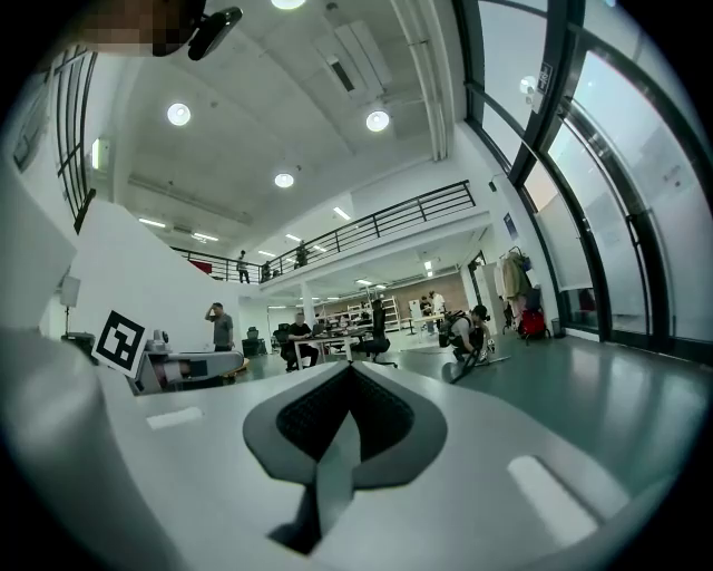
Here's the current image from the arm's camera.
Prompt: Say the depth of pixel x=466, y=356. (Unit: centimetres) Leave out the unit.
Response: 227.9

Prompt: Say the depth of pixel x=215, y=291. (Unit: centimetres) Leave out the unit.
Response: 328.7

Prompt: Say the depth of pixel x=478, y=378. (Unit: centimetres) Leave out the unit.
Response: 148.2

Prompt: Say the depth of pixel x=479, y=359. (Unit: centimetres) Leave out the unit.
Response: 195.0

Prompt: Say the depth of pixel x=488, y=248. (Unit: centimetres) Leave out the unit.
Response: 351.9

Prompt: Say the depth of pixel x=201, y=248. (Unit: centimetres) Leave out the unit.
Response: 683.3

